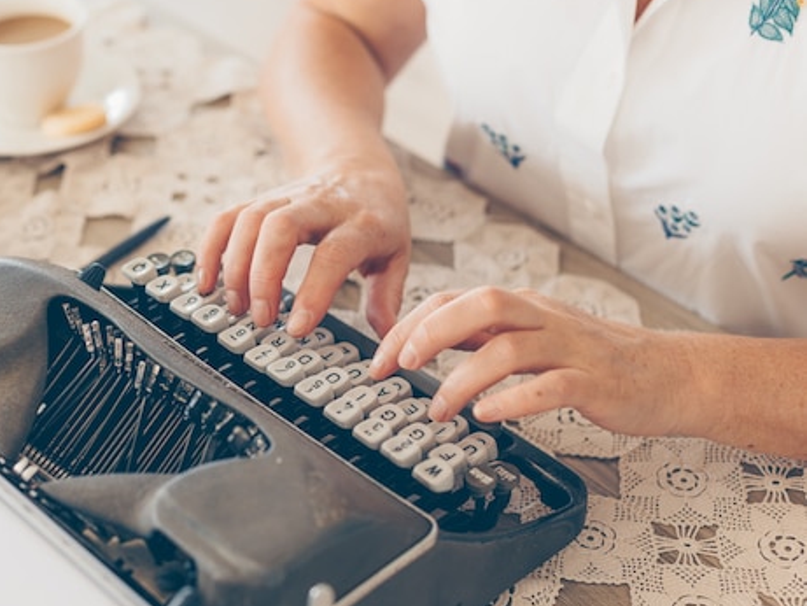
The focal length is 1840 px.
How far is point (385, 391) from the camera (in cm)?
91.4
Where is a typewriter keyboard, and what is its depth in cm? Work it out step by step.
Position in the image: (333, 393)
Edge pixels: (123, 270), (508, 498)
Span in the image = √((508 − 123)² + (498 − 270)²) = 447 px
Actual span ≈ 22.1 cm
Distance from the camera = focal length × actual span / span in the image = 1840 × 22.1 / 447 = 91.0 cm
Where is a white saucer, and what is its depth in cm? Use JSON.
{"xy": [2, 140], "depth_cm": 120.2}
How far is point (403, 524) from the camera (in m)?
0.83
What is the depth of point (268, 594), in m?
0.79
